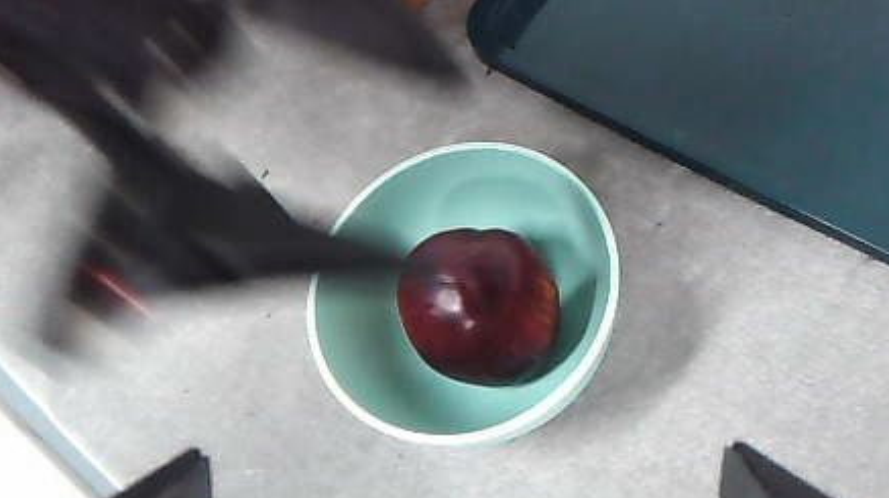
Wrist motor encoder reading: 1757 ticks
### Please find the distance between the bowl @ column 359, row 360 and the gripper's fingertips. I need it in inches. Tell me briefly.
About 9.5 inches.

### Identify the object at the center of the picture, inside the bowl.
It is a shiny dark red fruit that looks like an apple.

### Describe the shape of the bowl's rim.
The bowl's rim is round.

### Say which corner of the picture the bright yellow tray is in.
Top right, but it's dark teal.

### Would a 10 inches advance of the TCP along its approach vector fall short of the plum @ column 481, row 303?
nope

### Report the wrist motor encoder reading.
1757 ticks

